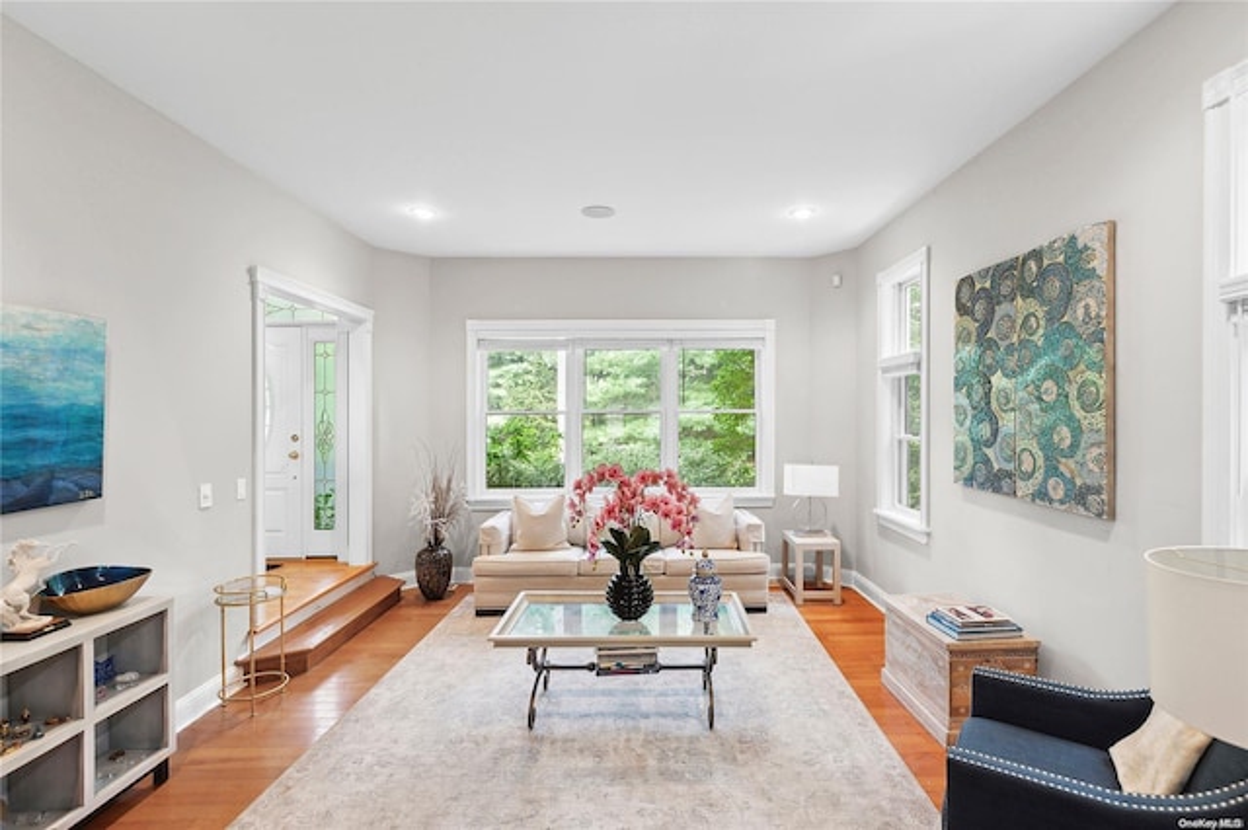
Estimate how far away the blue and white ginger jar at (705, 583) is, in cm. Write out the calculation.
Endpoints: (705, 551), (705, 623)
Real span ≈ 36.9 cm
Span in the image = 623 − 551 = 72 px
Focal length ≈ 640 px
Depth = focal length × real span / span in the image = 640 × 36.9 / 72 = 328.0 cm
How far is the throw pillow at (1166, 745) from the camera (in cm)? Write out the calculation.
Endpoints: (1172, 715), (1126, 793)
Real span ≈ 24.4 cm
Span in the image = √((1172 − 1126)² + (793 − 715)²) = 91 px
Depth = focal length × real span / span in the image = 640 × 24.4 / 91 = 171.6 cm
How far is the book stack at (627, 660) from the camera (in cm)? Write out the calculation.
Endpoints: (595, 662), (659, 661)
Real span ≈ 30.2 cm
Span in the image = √((659 − 595)² + (662 − 661)²) = 64 px
Depth = focal length × real span / span in the image = 640 × 30.2 / 64 = 302.0 cm
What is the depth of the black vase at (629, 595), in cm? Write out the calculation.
Endpoints: (628, 568), (628, 621)
Real span ≈ 27.0 cm
Span in the image = 621 − 568 = 53 px
Depth = focal length × real span / span in the image = 640 × 27.0 / 53 = 326.0 cm
